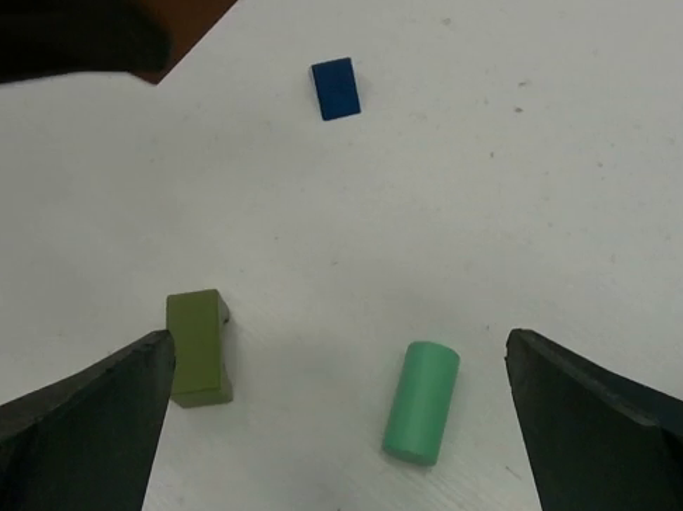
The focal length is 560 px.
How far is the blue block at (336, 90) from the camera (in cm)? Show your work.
Physical size ≈ 3.9 cm
Endpoints: (330, 62), (342, 115)
Size in the image = √((342 − 330)² + (115 − 62)²) = 54 px
Distance from the camera = focal length × physical size / size in the image = 560 × 3.9 / 54 = 40.4 cm
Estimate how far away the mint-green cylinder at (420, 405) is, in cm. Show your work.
Physical size ≈ 6.0 cm
Endpoints: (407, 460), (436, 344)
Size in the image = √((436 − 407)² + (460 − 344)²) = 120 px
Distance from the camera = focal length × physical size / size in the image = 560 × 6.0 / 120 = 28.0 cm
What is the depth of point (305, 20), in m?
0.468
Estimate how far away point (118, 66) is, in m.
0.192
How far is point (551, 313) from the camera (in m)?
0.323
